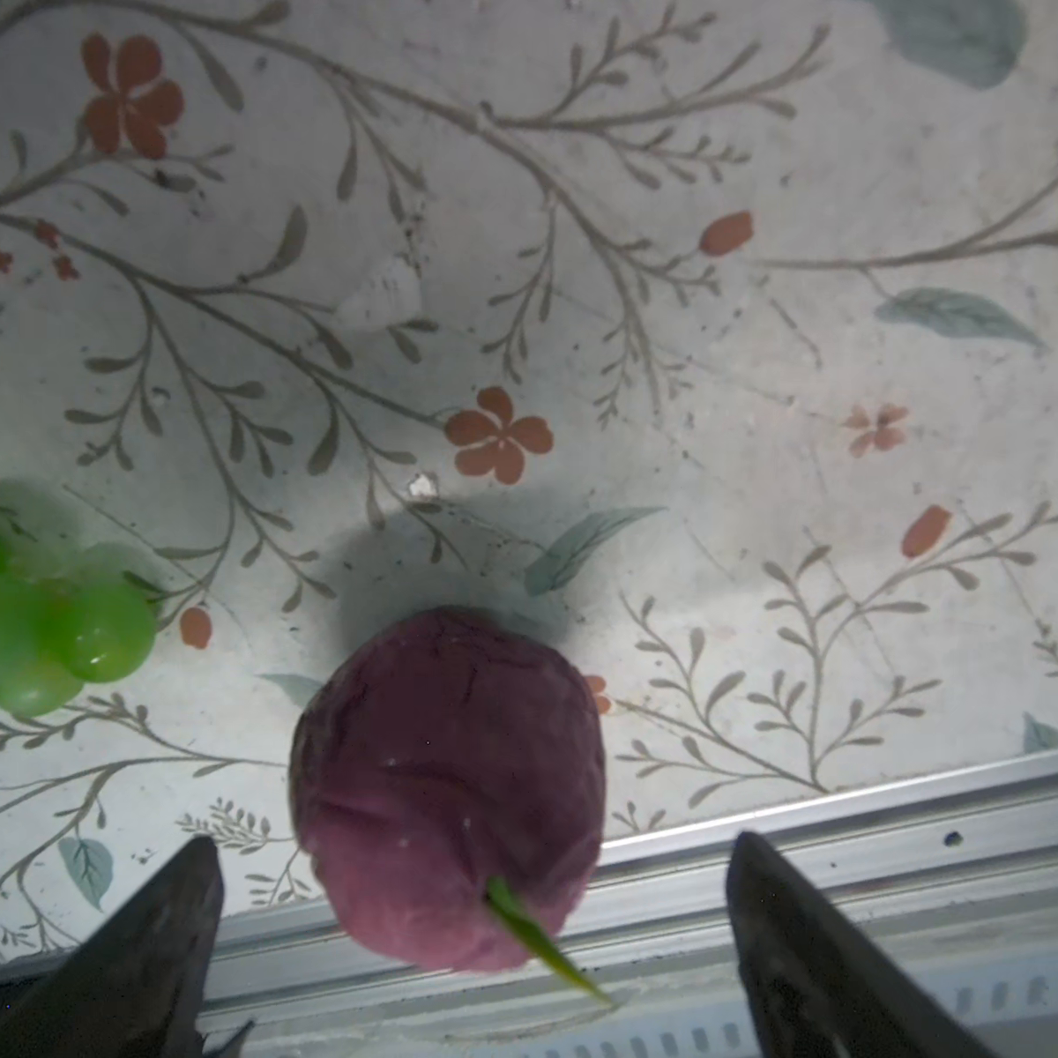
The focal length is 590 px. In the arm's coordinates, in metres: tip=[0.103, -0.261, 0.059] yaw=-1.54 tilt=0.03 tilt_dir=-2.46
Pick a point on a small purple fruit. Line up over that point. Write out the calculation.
Small purple fruit: at (446, 789)
Spot straight below the gripper: (469, 863)
Offset right in the image ≈ -0.003 m
Offset up in the image ≈ 0.016 m
Image right, in the arm's axes = (cos(yaw), sin(yaw)) = (cos(-1.54), sin(-1.54)) = (0.031, -1.000)
Image up, in the arm's axes = (-sin(yaw), cos(yaw)) = (1.000, 0.031)
Move = offset right × image right + offset up × image up = -0.003 × (0.031, -1.000) + 0.016 × (1.000, 0.031) = (0.016, 0.003) m
New position = tip + move = (0.103, -0.261) + (0.016, 0.003) = (0.119, -0.258) m
Length of the move = √(0.016² + 0.003²) = 0.016 m
Already lined up (within 0.02 m)? 0.016 < 0.02, so yes
